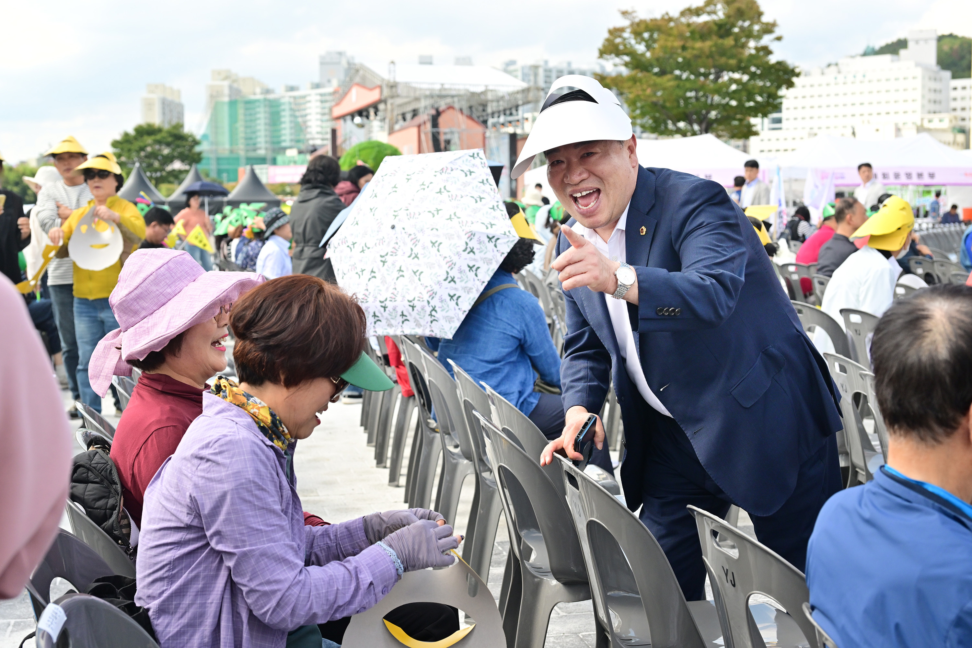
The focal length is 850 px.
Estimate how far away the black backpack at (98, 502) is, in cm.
202.0
